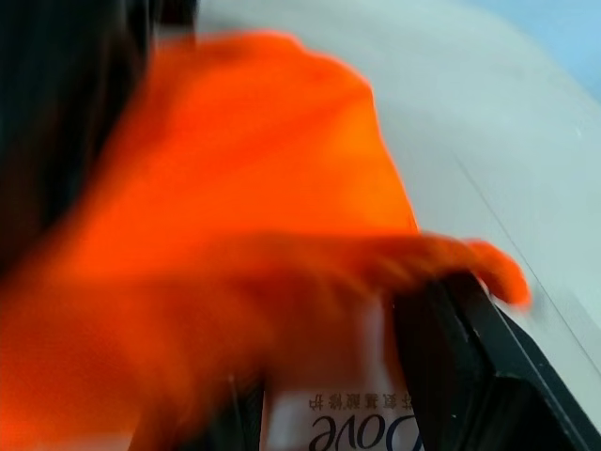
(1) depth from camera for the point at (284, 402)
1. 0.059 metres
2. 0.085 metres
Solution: 2
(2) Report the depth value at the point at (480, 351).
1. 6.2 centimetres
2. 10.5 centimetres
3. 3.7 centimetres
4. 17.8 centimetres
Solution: 1
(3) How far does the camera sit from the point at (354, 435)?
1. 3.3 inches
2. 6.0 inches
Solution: 1
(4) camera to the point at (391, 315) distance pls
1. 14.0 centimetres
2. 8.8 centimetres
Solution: 2
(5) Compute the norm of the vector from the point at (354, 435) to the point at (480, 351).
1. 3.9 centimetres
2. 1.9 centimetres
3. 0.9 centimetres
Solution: 1
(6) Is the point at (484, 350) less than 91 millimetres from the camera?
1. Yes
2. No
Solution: 1
